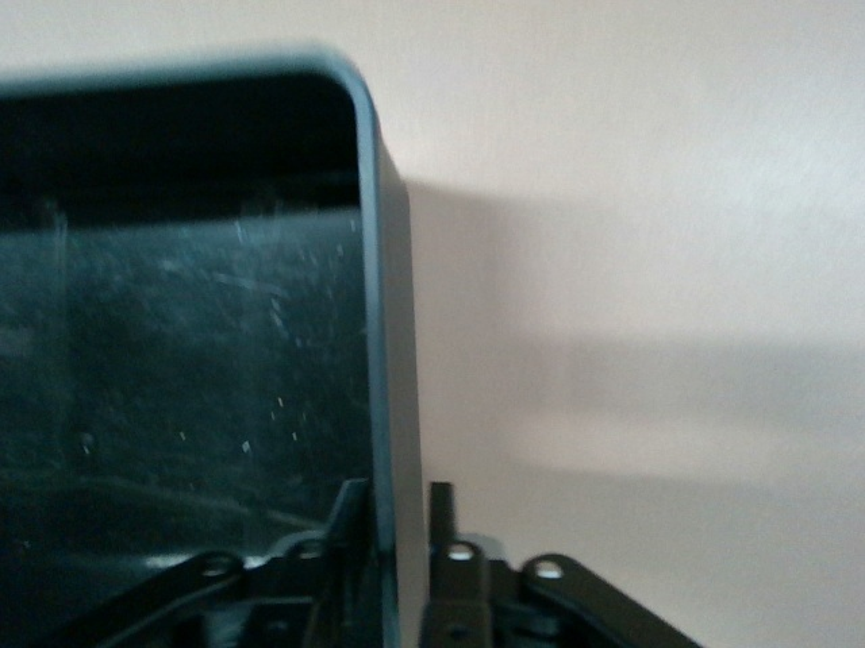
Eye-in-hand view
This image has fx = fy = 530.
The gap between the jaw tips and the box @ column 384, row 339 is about 7.4 centimeters.
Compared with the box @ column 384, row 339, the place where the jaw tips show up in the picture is lower.
